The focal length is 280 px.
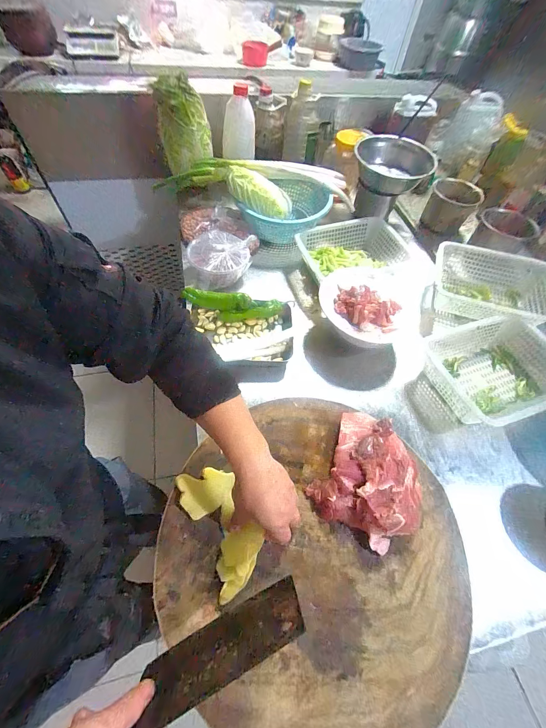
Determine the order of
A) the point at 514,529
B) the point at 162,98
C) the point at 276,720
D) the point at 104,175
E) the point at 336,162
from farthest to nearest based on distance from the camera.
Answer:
the point at 104,175, the point at 336,162, the point at 162,98, the point at 514,529, the point at 276,720

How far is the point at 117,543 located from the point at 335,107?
1.411 metres

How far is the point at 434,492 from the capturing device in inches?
19.22

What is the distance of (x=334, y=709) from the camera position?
0.337 meters

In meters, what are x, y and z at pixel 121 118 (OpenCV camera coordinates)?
(-0.480, -0.779, 0.903)

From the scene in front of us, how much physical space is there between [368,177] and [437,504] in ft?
2.930

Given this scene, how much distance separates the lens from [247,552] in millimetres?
392

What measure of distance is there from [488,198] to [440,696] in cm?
129.6

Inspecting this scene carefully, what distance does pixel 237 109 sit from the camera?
2.978ft

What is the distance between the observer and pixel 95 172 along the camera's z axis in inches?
41.49

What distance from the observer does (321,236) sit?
882 millimetres

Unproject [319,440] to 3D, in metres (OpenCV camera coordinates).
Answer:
(0.085, 0.141, 0.519)

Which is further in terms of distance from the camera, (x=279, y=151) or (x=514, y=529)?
(x=279, y=151)

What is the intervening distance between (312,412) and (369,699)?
14.72 inches

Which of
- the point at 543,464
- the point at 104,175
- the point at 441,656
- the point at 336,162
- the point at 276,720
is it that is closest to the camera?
the point at 276,720

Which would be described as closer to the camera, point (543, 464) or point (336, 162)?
point (543, 464)

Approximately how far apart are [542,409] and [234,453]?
61.2cm

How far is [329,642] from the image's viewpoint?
14.64 inches

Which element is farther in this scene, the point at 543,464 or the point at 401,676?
the point at 543,464

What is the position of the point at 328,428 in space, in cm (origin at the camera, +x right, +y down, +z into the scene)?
(10.4, 12.2, 53.2)

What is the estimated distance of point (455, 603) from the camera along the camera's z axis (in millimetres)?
404

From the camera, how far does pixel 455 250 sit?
826mm

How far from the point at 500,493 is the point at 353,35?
2.616 meters
